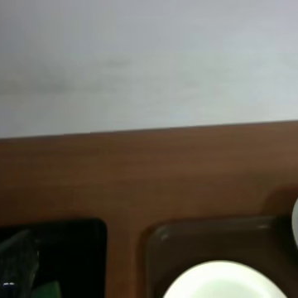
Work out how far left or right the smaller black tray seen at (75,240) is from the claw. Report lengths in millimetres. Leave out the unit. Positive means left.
154
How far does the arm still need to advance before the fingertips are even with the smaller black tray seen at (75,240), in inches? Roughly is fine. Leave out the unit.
10
